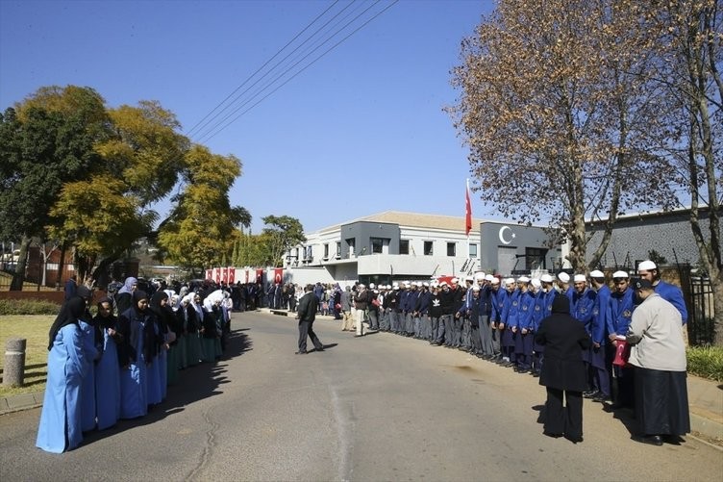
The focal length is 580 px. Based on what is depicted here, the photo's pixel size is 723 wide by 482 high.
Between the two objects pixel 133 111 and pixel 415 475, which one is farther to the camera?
pixel 133 111

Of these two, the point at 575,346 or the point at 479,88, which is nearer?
the point at 575,346

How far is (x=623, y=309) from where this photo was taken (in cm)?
852

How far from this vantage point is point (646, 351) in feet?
22.6

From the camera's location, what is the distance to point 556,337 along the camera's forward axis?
6961mm

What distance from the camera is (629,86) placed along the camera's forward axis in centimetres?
1463

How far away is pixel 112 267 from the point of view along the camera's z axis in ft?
144

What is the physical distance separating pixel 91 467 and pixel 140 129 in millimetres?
29194

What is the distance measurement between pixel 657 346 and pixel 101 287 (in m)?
33.3

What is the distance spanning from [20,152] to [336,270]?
105 ft

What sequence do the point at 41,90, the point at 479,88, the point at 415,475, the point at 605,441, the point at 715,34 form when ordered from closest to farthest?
the point at 415,475 → the point at 605,441 → the point at 715,34 → the point at 479,88 → the point at 41,90

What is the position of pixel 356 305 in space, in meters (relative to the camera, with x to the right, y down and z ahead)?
(-0.18, 2.21, 19.91)

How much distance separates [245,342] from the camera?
56.7 feet

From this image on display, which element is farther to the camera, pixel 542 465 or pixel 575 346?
pixel 575 346

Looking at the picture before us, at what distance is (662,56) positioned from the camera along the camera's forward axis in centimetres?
1323

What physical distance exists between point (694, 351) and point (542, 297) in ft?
9.56

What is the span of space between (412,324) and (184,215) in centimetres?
1946

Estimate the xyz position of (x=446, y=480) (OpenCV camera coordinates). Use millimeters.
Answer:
(778, 2188, 5293)

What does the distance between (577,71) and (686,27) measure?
269 cm

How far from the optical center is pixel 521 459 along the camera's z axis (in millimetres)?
5973

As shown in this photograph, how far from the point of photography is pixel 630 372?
830cm

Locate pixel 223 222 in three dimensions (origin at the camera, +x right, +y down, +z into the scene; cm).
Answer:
(-811, -107, 3403)

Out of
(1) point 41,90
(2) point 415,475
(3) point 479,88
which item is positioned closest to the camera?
(2) point 415,475
